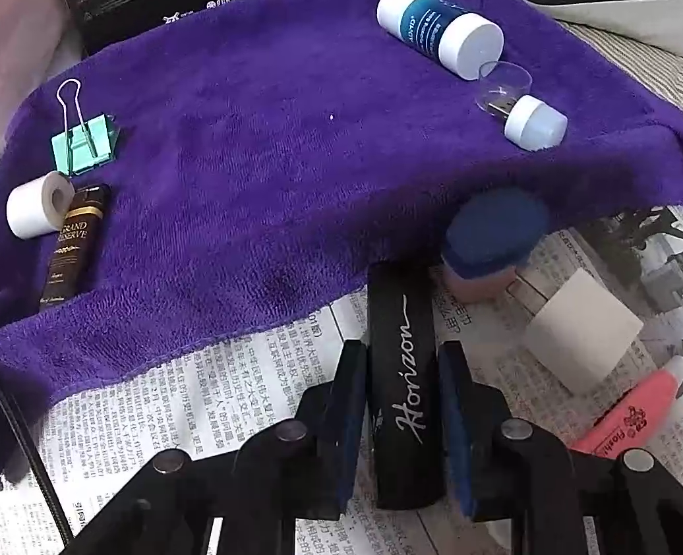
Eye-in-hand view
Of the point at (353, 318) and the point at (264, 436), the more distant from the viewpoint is the point at (353, 318).
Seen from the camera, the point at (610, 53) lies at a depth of 0.216 m.
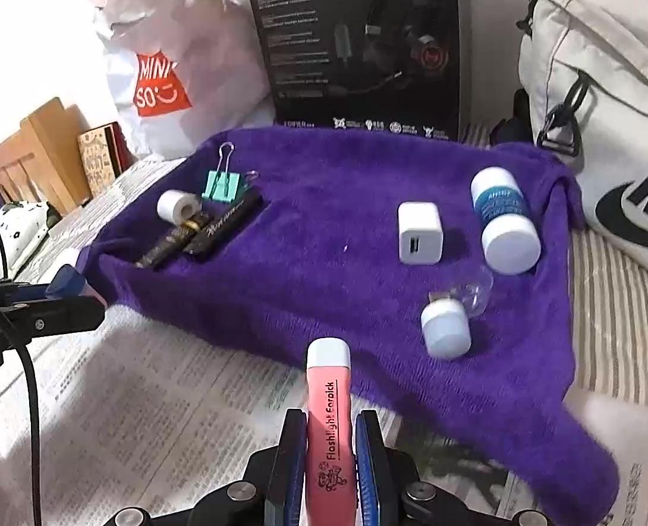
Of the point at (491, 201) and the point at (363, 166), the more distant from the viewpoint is the point at (363, 166).
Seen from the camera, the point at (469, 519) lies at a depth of 0.059 m.
